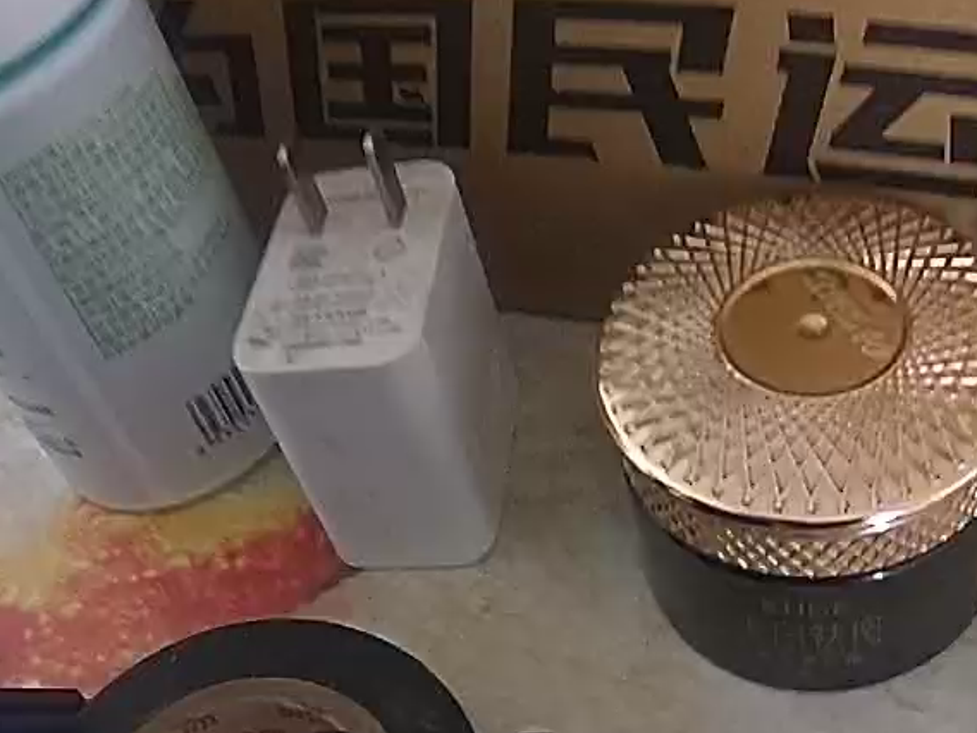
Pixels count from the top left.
Operator: Suppose an object were set at the exact midpoint of the white plug adapter at x=374, y=357 and the tape roll at x=212, y=721. Would it show up right of the white plug adapter at x=374, y=357 in the image?
Robot: no
Operator: Suppose the tape roll at x=212, y=721 gets flicked horizontally so it crosses the whole picture before leaving. Does it go left or right?
Robot: right
Operator: Would a line sliding down from the top of the photo reach the white plug adapter at x=374, y=357 before the tape roll at x=212, y=721?
Robot: yes
